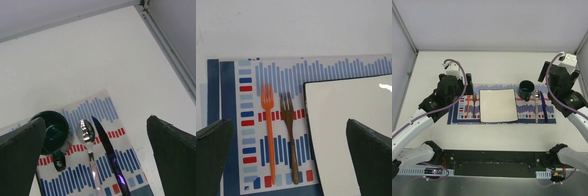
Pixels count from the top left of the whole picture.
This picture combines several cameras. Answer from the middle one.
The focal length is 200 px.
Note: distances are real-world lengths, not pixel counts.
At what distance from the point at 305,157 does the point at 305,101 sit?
0.335 feet

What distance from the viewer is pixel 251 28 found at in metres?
0.416

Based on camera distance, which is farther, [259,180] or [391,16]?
[391,16]

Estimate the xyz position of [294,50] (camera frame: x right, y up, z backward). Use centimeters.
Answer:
(0.2, 9.9, -41.6)

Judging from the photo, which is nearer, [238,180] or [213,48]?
[238,180]

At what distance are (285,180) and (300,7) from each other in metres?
0.363

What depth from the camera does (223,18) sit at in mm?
413

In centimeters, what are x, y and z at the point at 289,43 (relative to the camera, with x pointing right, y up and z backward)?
(-1.0, 11.3, -41.8)

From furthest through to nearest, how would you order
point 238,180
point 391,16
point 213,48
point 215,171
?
1. point 391,16
2. point 213,48
3. point 238,180
4. point 215,171

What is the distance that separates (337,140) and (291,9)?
0.298 m

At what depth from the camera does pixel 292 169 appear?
13.60 inches

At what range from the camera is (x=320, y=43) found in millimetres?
429

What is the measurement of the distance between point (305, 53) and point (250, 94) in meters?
0.144

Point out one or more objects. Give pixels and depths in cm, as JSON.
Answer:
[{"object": "forks", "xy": [267, 125], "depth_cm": 36.2}]

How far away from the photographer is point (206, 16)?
1.344 feet

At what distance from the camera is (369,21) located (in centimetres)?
46.5

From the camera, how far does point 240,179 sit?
0.335 m

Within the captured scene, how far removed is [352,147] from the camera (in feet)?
0.445
